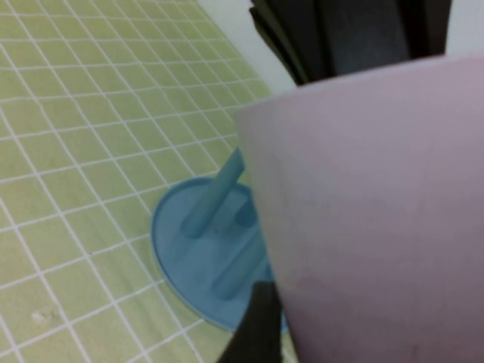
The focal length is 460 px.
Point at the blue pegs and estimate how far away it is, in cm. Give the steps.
Location: (215, 190)
Endpoints: (208, 189), (224, 200)
Size in the image = sqrt((224 - 208)**2 + (200 - 189)**2) = 19 px
Real size ~ 1.8 cm
Distance from the camera = focal length * real size / size in the image = 460 * 1.8 / 19 = 43.6 cm
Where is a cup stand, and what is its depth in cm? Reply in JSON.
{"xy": [190, 258], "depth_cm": 44.0}
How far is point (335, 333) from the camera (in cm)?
8.6
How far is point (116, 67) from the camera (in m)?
0.595
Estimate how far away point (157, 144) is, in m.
0.531
